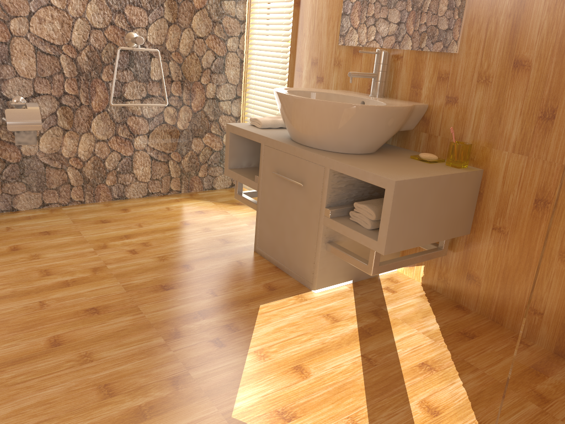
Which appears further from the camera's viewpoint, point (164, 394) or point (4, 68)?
point (4, 68)

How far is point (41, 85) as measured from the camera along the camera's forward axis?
251 cm

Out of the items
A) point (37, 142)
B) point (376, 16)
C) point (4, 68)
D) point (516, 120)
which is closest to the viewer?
point (516, 120)

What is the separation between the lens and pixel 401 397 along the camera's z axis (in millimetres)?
1451

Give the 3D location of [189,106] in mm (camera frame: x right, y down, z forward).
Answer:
(-571, -646, 3008)

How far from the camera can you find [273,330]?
1737 mm

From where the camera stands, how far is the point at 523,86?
1718 mm

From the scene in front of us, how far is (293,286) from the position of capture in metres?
2.08

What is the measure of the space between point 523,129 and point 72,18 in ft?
7.16

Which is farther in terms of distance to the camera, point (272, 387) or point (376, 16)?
point (376, 16)

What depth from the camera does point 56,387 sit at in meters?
1.38

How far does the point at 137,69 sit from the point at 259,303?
1.61 metres

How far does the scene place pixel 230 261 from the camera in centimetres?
226

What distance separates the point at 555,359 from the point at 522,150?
0.95 meters

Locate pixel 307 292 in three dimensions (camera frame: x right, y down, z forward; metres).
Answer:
(0.10, 0.34, 2.03)

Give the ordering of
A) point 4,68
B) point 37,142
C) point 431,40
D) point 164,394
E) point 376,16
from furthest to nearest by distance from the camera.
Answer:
1. point 37,142
2. point 4,68
3. point 376,16
4. point 431,40
5. point 164,394

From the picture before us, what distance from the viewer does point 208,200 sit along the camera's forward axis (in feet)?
10.2

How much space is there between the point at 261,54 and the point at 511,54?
1622 mm

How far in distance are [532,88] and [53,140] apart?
2288 mm

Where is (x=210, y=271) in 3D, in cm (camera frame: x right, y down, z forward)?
(-32, 26, 215)

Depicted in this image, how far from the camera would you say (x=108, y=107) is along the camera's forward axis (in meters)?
2.73

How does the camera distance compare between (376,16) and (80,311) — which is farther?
(376,16)

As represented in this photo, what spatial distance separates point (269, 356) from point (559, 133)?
1216 millimetres
